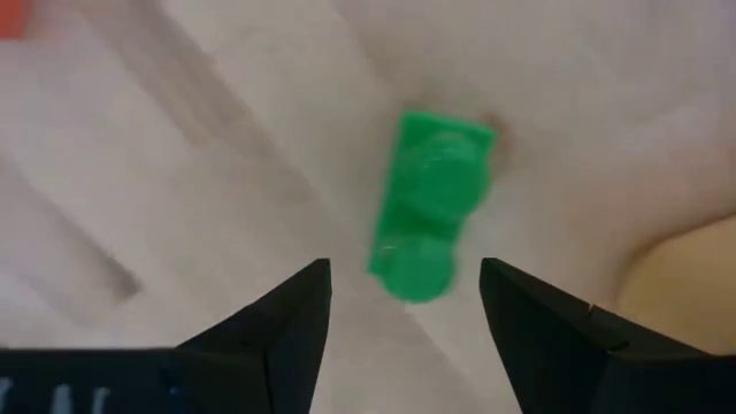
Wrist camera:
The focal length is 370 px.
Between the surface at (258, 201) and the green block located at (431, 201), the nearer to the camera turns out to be the green block located at (431, 201).
